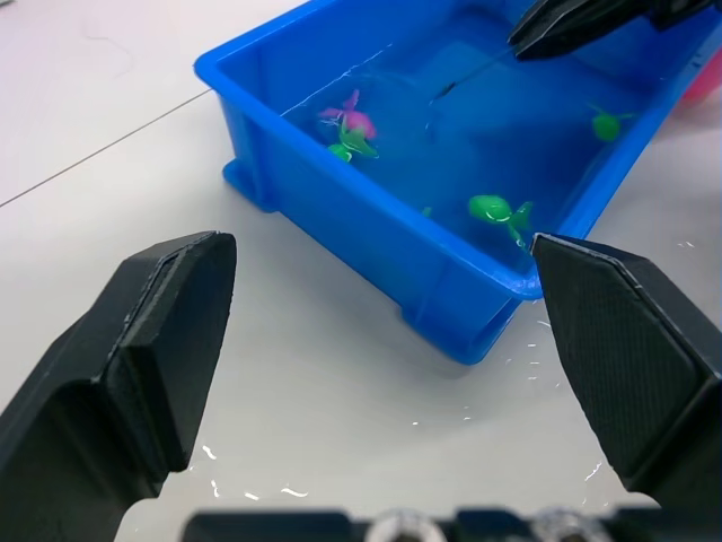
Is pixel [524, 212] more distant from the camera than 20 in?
No.
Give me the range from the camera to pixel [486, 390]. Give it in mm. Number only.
221
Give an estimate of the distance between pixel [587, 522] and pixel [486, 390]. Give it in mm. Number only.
174
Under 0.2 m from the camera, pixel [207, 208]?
No.
